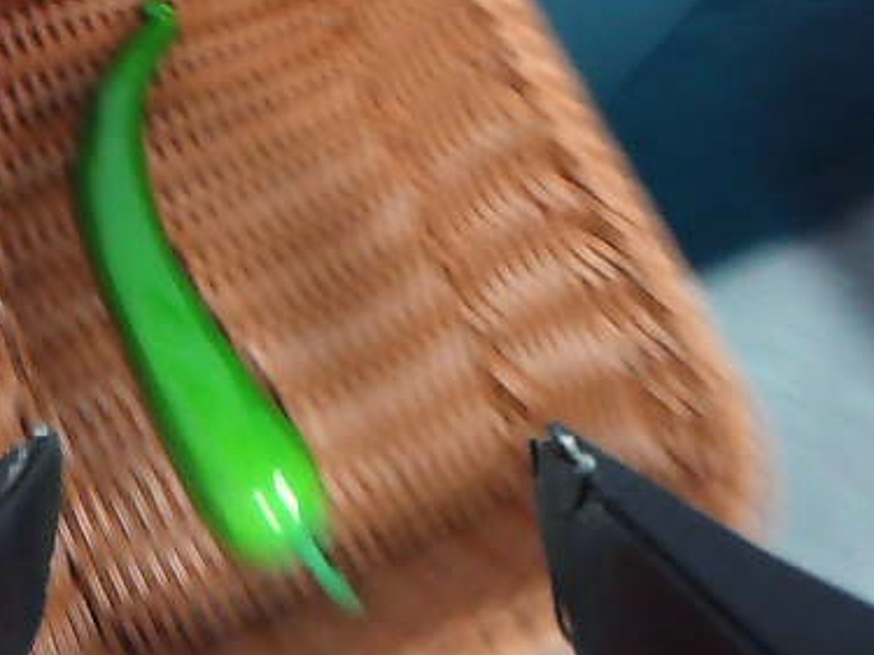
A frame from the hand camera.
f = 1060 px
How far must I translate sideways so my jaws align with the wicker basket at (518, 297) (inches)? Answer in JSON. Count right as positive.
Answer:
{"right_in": 2.4}
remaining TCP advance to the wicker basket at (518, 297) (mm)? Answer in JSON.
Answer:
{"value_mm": 156}
